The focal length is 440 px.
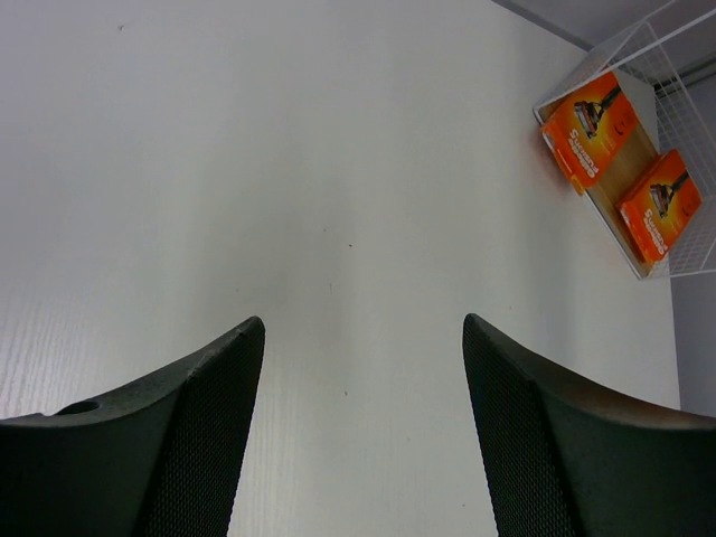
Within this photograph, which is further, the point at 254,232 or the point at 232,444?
the point at 254,232

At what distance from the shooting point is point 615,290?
0.61 meters

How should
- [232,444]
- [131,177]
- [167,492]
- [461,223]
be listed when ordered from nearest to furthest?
[167,492] < [232,444] < [131,177] < [461,223]

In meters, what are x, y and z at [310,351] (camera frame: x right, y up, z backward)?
(-0.048, -0.072, -0.390)

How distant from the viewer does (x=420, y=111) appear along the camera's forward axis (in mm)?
486

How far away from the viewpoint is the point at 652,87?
0.73 meters

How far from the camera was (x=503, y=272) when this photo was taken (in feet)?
1.68

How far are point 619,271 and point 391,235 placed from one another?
38.1 cm

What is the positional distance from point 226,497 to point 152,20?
0.40m

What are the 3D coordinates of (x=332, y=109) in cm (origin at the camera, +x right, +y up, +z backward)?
(-3.1, 16.0, -43.4)

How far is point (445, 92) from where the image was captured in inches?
20.02

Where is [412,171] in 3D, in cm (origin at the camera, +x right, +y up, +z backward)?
(5.1, 10.6, -46.9)

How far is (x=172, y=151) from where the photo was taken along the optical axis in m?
0.36

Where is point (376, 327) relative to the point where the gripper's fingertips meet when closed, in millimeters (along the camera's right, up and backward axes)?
(13, -36, -274)

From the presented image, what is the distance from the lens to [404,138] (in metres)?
0.47

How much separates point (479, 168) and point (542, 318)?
197 mm

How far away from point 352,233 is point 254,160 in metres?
0.11

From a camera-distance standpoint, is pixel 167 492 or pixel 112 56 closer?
pixel 167 492

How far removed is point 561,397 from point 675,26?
765mm

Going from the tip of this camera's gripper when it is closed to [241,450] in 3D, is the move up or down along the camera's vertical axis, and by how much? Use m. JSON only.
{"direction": "down", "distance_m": 0.030}

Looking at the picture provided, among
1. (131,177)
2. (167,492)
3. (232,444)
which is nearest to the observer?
(167,492)

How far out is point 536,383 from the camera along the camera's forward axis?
0.09 meters

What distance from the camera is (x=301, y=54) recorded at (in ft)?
1.39

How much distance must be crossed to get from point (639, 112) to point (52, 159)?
799 millimetres

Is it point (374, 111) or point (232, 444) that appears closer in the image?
point (232, 444)

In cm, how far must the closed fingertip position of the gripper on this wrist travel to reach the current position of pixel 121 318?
25.0

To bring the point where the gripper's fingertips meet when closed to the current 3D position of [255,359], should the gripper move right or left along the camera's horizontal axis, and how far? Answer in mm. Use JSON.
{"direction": "left", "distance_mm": 32}
